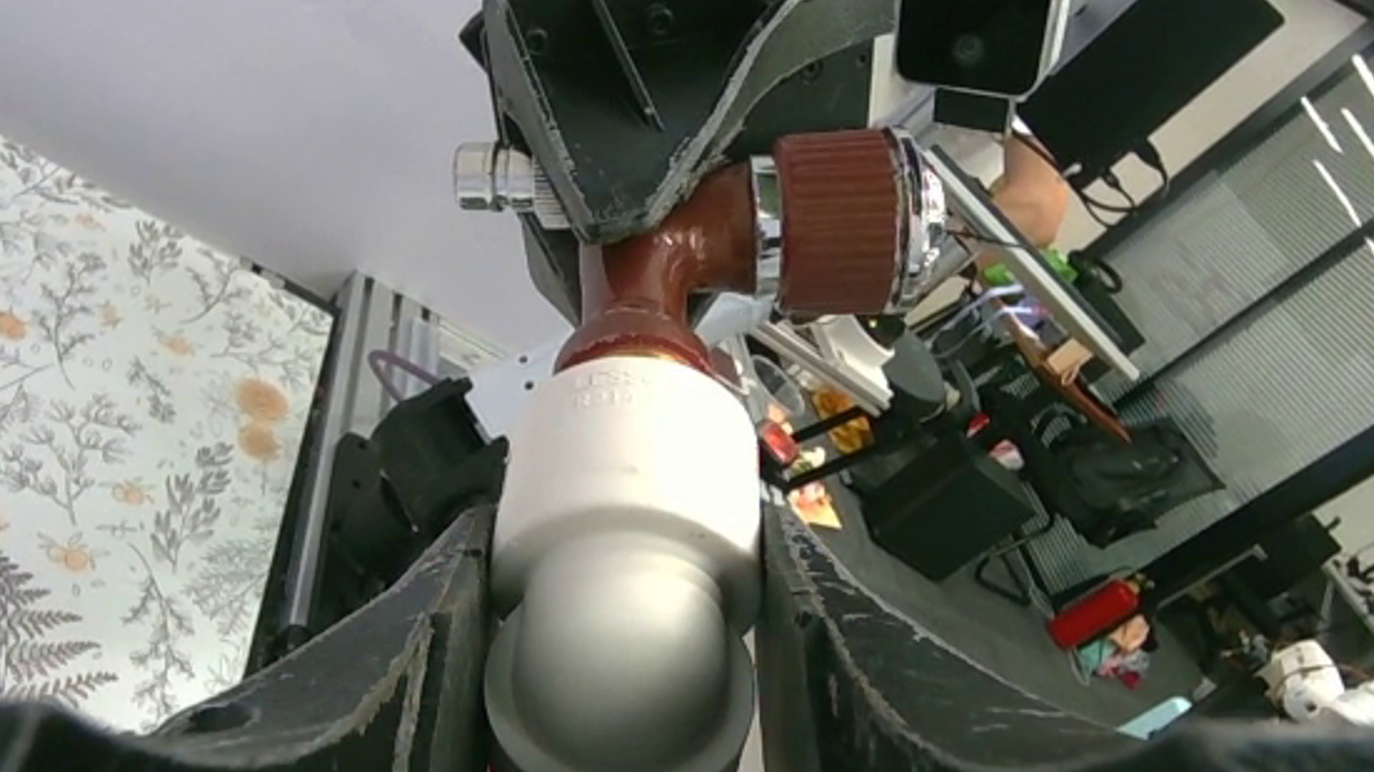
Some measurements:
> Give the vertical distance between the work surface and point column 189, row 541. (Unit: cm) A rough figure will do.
roughly 0 centimetres
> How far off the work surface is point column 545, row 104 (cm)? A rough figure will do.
roughly 42 centimetres
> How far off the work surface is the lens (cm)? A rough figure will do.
roughly 49 centimetres
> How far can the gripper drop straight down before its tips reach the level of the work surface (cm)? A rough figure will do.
roughly 41 centimetres
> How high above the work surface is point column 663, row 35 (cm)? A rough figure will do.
roughly 44 centimetres
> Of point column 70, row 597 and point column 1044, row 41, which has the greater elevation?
point column 1044, row 41
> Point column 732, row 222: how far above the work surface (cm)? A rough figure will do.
roughly 43 centimetres
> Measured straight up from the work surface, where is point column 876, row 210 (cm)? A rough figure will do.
roughly 46 centimetres
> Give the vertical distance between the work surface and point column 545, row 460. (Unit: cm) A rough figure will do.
roughly 42 centimetres
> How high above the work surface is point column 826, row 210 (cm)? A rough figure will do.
roughly 45 centimetres
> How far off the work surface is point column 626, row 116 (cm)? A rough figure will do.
roughly 43 centimetres
